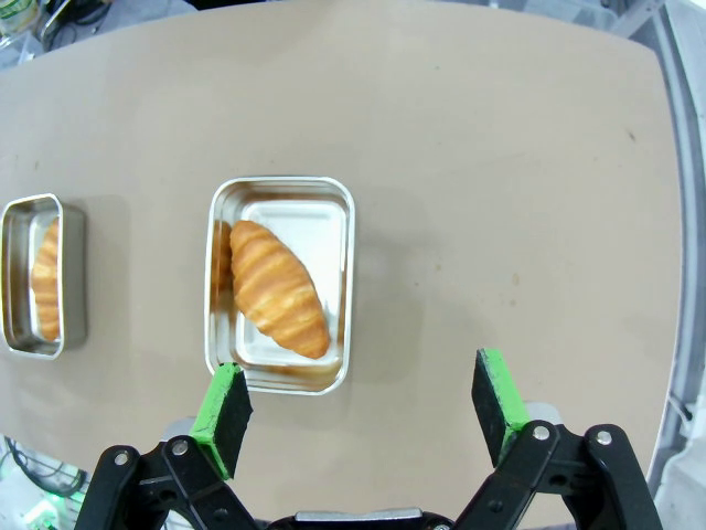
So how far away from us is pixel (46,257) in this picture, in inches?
14.1
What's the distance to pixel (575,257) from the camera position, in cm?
37.5
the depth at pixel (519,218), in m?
0.378
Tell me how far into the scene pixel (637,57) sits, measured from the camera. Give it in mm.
366
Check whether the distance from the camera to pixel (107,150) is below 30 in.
yes
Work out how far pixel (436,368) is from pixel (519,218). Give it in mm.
172
